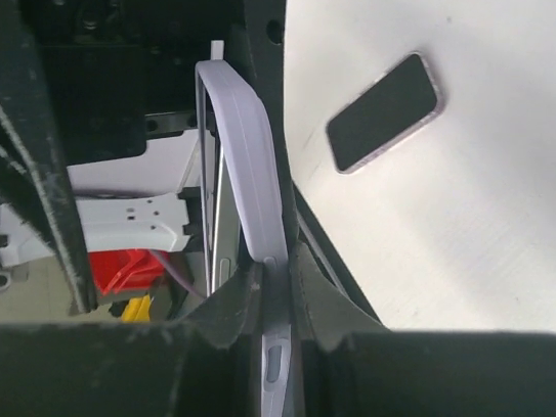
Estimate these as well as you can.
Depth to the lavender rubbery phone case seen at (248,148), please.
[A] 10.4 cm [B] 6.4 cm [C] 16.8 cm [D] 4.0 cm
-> A
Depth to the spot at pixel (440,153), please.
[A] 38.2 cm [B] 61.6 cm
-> A
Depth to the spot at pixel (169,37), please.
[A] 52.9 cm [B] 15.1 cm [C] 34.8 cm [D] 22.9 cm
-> B
